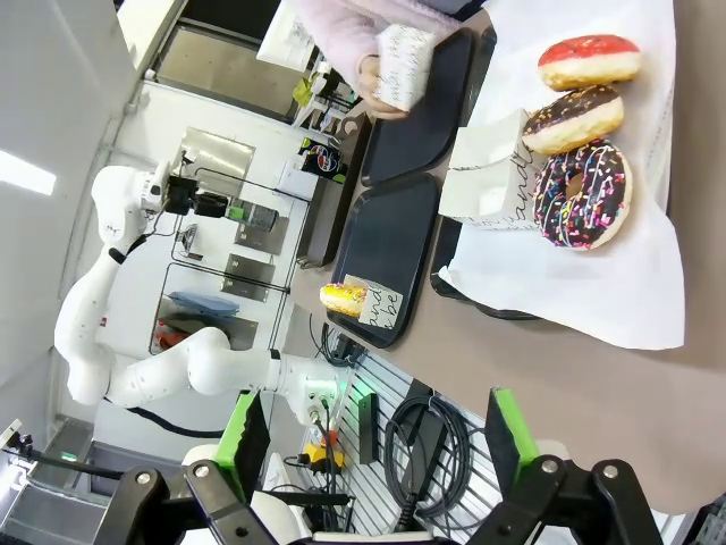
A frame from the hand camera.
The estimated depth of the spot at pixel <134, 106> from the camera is 11 feet.
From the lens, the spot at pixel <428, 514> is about 2 feet away.
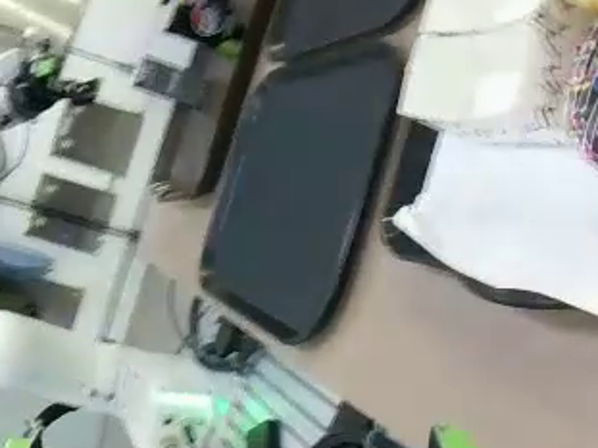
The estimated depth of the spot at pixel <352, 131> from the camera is 2 feet.
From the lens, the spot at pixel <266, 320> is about 2 feet away.
